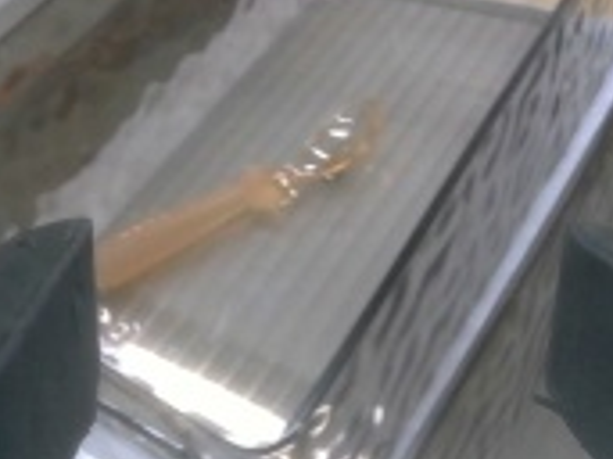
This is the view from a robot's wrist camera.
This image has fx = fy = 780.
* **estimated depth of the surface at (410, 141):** 13 inches
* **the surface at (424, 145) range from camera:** 13 inches
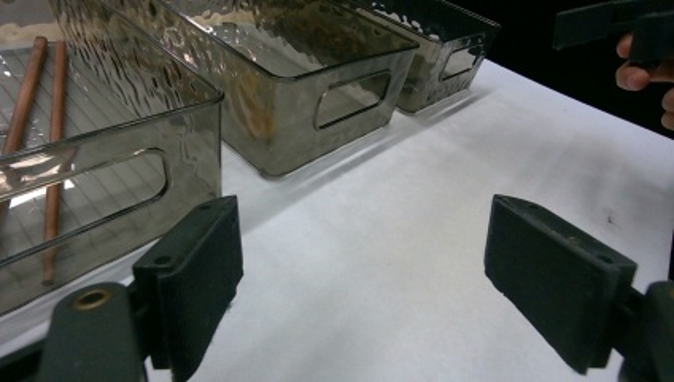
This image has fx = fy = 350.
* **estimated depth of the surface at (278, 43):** 16 inches
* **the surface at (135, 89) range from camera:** 9 inches
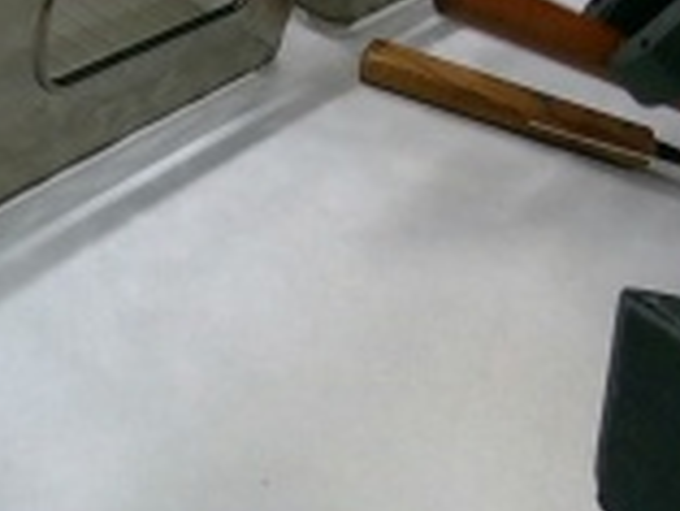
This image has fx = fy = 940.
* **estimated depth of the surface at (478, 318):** 10 inches
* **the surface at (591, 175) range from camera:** 13 inches
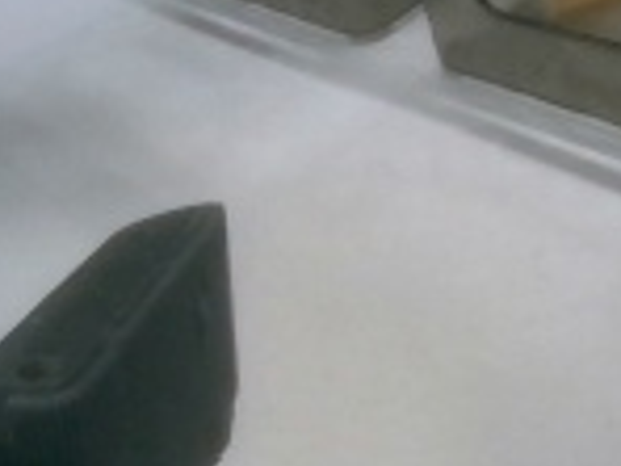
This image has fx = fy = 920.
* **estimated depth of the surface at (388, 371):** 9 inches
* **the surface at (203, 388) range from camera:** 3 inches
